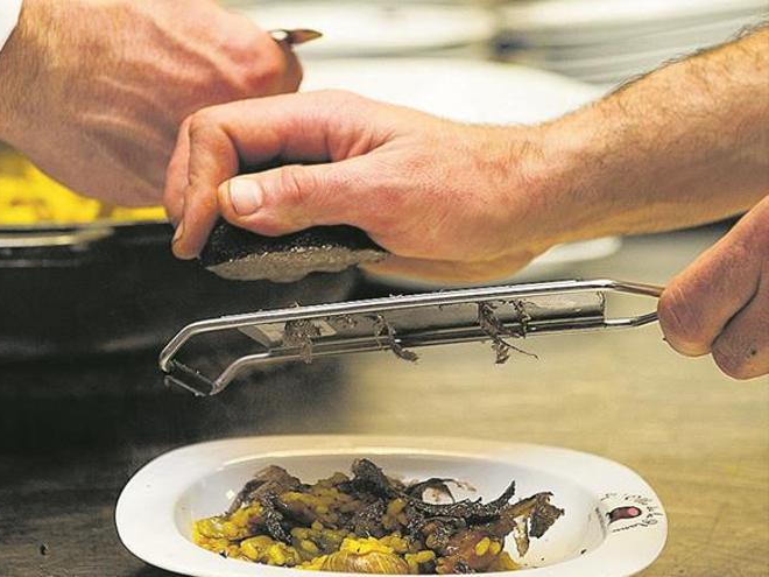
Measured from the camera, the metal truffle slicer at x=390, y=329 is 85.1 cm away.
